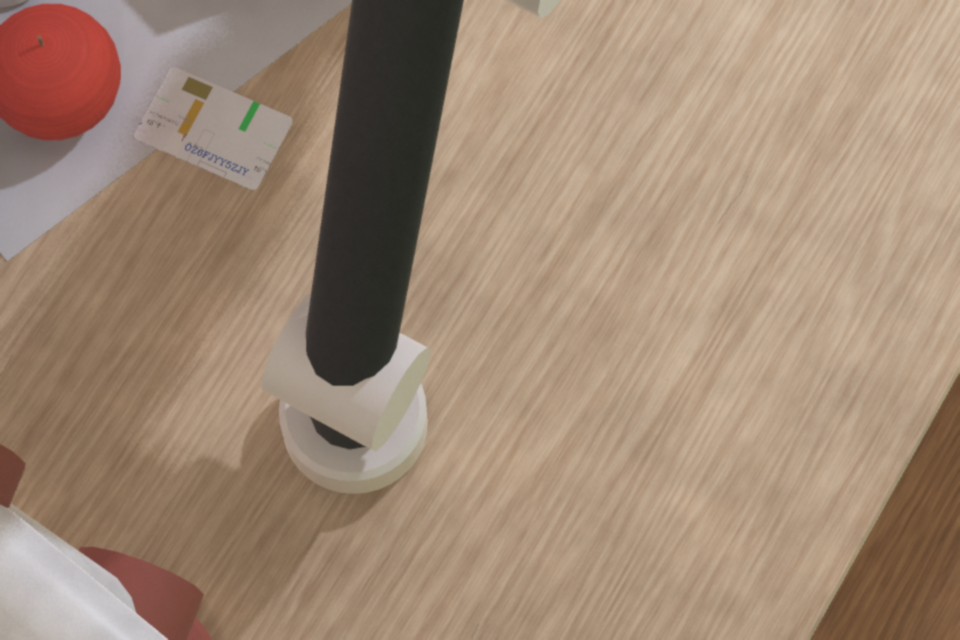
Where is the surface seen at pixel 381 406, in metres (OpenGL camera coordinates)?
(-0.054, -0.047, -1.478)

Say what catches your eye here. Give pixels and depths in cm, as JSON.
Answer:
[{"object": "card", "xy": [213, 128], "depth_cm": 167.7}]

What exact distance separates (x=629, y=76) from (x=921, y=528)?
929mm

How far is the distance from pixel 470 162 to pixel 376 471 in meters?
0.219

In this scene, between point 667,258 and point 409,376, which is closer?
point 409,376

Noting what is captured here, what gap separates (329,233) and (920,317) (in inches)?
16.95

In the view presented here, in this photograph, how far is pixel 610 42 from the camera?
169.8cm

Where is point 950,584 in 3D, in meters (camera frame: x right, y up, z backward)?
(0.432, -0.243, -2.474)

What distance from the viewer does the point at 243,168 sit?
1668mm

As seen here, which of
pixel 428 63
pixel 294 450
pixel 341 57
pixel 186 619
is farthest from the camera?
pixel 341 57

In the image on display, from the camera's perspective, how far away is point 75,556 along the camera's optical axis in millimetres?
1370

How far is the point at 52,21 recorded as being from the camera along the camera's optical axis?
1.620 meters

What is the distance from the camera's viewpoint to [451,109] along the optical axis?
5.521ft

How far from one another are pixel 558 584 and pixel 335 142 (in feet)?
1.214

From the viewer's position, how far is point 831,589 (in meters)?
1.579

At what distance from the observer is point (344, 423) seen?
1491 millimetres

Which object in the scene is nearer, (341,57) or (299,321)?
(299,321)

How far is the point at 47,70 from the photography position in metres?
1.609
